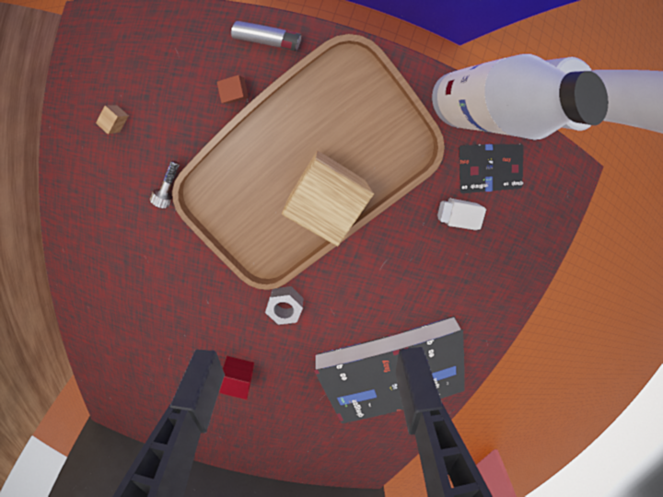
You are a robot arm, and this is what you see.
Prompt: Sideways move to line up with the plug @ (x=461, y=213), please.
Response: Roughly 15.1 cm right for the plug @ (x=461, y=213).

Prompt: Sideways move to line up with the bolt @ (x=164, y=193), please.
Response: Roughly 16.7 cm left for the bolt @ (x=164, y=193).

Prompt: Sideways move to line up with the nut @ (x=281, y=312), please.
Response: Roughly 4.9 cm left for the nut @ (x=281, y=312).

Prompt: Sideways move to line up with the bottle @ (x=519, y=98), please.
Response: Roughly 12.3 cm right for the bottle @ (x=519, y=98).

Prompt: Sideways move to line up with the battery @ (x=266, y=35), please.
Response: Roughly 4.8 cm left for the battery @ (x=266, y=35).

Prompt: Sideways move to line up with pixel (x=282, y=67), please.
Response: Roughly 3.6 cm left for pixel (x=282, y=67).

